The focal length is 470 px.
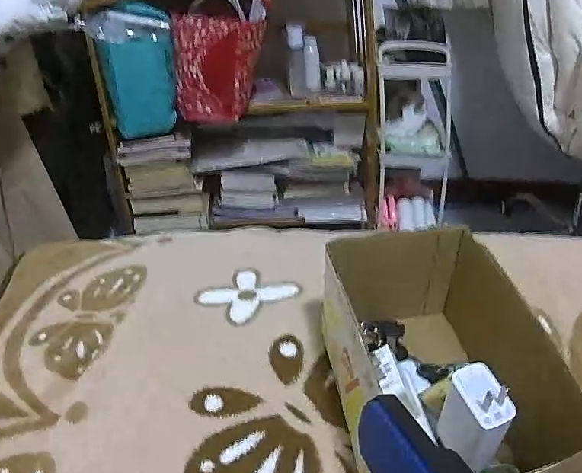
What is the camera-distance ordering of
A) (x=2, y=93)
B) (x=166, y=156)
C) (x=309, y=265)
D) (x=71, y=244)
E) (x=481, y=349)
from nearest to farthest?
(x=481, y=349)
(x=309, y=265)
(x=71, y=244)
(x=2, y=93)
(x=166, y=156)

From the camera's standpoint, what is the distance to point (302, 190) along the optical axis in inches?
51.59

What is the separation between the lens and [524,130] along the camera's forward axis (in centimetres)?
146.6

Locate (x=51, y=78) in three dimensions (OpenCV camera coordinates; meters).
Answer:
(-0.620, -0.443, 1.097)

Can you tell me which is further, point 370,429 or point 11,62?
point 11,62

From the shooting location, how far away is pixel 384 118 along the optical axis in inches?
45.54

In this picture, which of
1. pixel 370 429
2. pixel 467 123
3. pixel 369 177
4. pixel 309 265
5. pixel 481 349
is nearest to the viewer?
pixel 370 429

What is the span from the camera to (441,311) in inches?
19.21

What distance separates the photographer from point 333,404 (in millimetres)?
397

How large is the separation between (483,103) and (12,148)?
4.612 ft

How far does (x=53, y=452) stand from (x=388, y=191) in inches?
47.58

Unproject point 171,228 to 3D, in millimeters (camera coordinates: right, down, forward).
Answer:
(-330, -24, 1270)

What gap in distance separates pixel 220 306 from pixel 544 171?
4.891 ft

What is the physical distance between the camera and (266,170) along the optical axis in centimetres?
125.4

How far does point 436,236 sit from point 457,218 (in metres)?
1.165

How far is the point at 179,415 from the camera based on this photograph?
1.250ft

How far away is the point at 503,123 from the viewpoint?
1456mm

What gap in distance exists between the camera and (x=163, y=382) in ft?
1.352

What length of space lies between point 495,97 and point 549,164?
0.346m

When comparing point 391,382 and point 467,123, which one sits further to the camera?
point 467,123

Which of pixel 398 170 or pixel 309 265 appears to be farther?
pixel 398 170

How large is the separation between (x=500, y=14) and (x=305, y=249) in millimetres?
879

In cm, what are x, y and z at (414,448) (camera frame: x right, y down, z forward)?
(2.8, 4.2, 8.9)
